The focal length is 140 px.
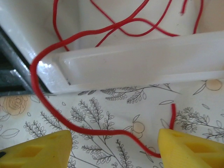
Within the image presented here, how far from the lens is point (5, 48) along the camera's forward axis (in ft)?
0.228

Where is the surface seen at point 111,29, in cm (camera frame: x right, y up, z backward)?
(-0.1, 4.8, -11.9)

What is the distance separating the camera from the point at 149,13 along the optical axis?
0.378 feet

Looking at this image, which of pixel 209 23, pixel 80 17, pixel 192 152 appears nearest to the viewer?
pixel 192 152

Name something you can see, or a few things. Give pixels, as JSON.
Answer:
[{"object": "white tray", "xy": [140, 59]}, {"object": "red strand", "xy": [35, 80]}]

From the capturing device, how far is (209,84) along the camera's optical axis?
0.103 m

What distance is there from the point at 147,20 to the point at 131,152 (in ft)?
0.359

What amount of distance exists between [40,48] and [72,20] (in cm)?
5.7

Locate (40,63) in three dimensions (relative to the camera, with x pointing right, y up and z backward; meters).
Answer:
(-0.040, 0.011, -0.075)

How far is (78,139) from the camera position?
0.387 ft

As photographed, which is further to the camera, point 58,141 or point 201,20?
point 201,20

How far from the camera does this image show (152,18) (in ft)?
0.375

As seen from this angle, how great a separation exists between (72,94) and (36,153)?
0.190 ft

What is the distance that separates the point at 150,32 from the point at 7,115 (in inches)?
6.18

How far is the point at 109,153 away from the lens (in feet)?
0.367

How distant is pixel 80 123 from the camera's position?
0.119 m

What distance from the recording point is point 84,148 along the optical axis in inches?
4.57

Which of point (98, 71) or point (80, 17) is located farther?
point (80, 17)
